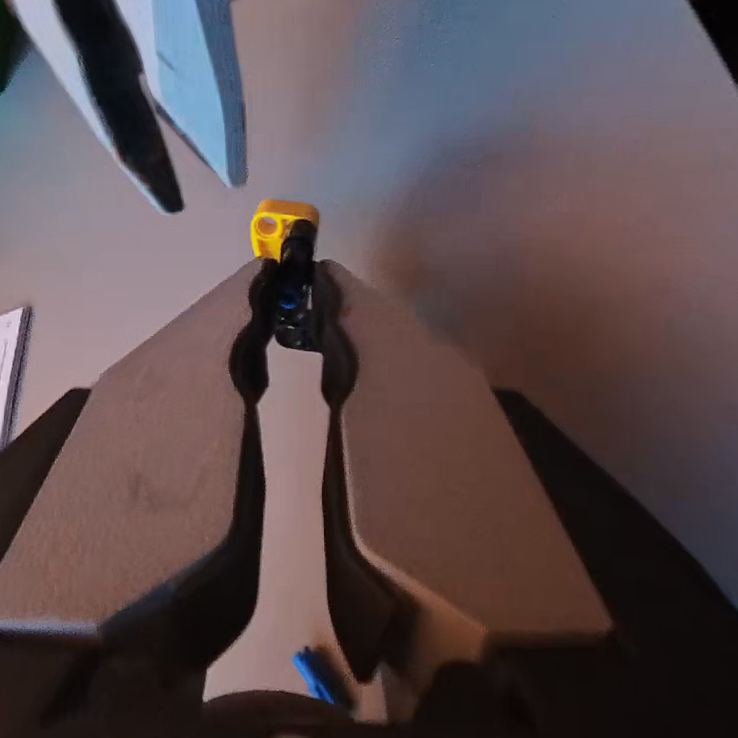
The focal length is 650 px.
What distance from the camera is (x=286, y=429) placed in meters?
0.176

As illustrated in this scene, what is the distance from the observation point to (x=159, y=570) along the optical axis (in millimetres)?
69

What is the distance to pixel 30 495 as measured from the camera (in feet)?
0.245

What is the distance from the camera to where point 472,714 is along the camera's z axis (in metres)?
0.061

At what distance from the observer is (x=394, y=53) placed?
0.669 ft

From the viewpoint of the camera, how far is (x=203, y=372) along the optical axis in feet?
0.314

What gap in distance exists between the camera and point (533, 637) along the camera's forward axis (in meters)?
0.068

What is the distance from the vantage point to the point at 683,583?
0.075 metres

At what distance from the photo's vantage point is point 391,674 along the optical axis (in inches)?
5.70
